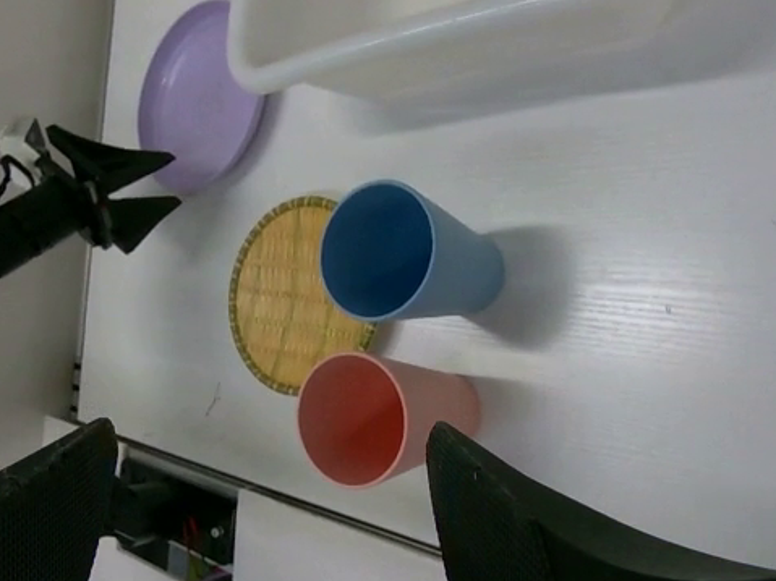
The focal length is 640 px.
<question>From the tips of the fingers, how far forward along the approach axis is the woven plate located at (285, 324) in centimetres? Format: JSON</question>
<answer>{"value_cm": 32.1}</answer>
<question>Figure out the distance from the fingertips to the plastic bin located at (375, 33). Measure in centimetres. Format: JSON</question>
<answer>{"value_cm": 33.2}</answer>
